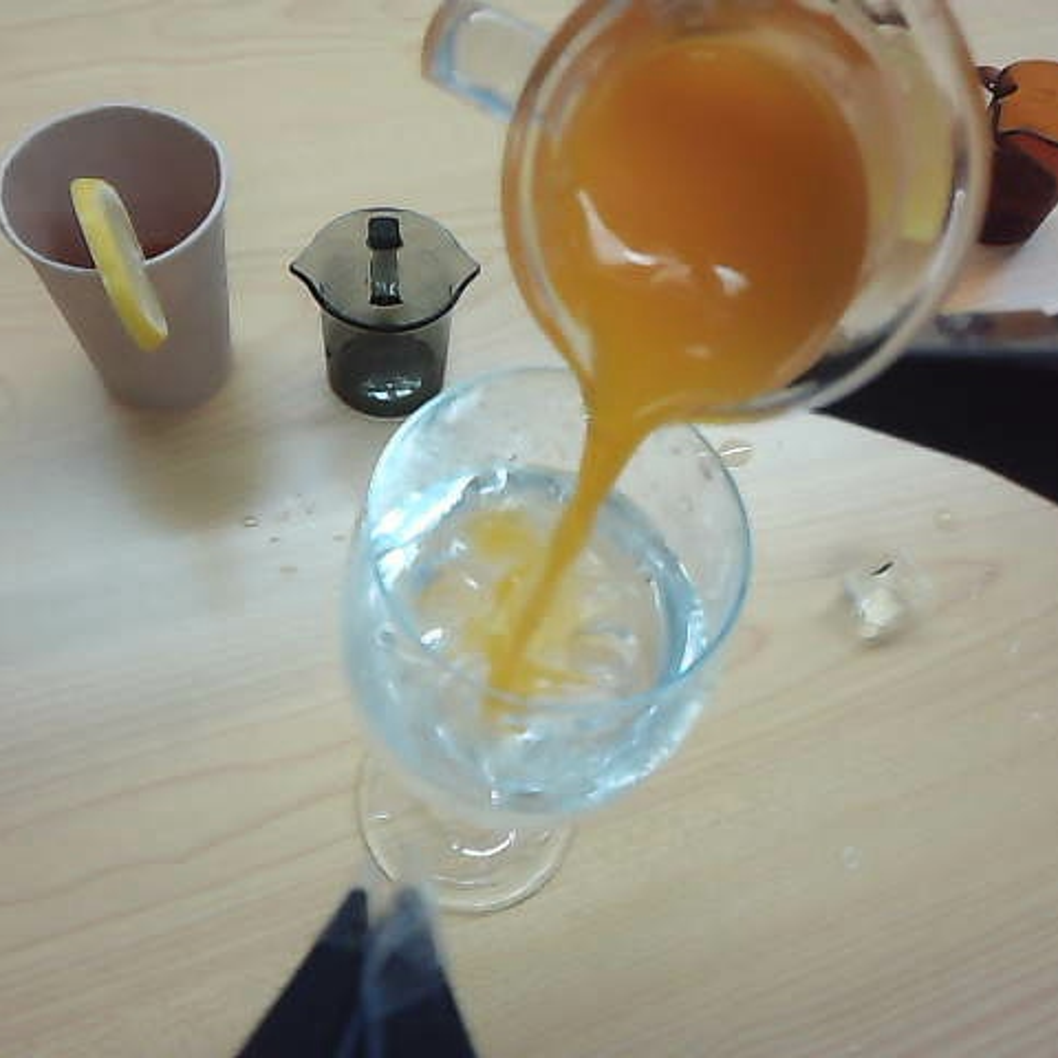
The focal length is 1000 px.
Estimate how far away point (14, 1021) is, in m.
0.300
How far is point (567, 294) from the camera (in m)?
0.153
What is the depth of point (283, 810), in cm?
33.4
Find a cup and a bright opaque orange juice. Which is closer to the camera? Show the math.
Cup: pixel (164, 166), depth ≈ 36.5 cm
Bright opaque orange juice: pixel (699, 186), depth ≈ 14.5 cm
Compare the depths: 14.5 < 36.5
Closer: bright opaque orange juice
